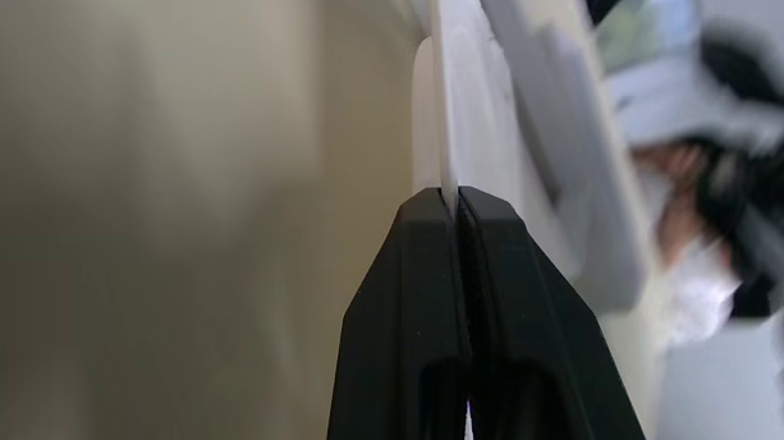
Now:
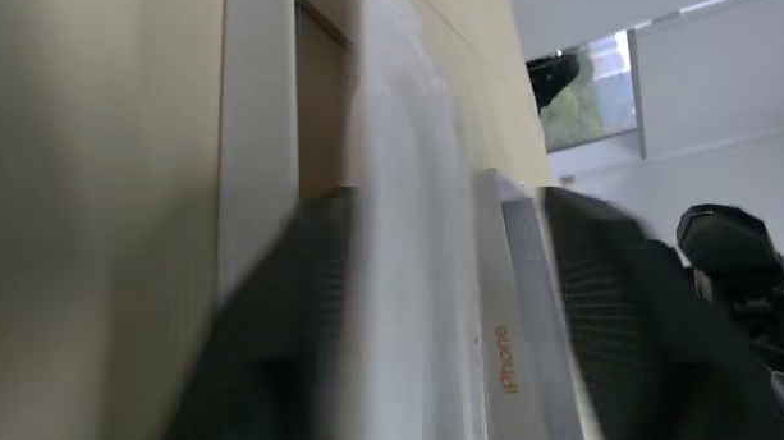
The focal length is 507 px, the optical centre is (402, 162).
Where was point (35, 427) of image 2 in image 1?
[244, 108]
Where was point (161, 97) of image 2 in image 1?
out of view
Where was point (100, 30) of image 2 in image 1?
out of view
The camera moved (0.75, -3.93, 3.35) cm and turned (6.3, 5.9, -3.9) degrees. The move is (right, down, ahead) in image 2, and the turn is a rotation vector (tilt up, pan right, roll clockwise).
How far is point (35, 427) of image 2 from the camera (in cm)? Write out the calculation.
Same point in image 1: (244, 108)
Lens distortion: small
Corrected for the turn = (244, 108) rotated by (-6.3, -5.9, 3.9) degrees = (188, 150)
Parallax in y = 150 - 427 = -277 px
Pixels from centre = 150 - 162 = -12 px
Depth = (focal length * move down - pixels from centre * move ahead) / parallax = (507 * (-3.93) - (-12) * 3.35) / (-277) = (-1992.51 - (-40.2)) / (-277) = -1952.31 / (-277) = 7.0 cm
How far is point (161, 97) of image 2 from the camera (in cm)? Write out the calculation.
Same point in image 1: out of view, so can't triangulate
Depth by eye ≈ 10.2 cm
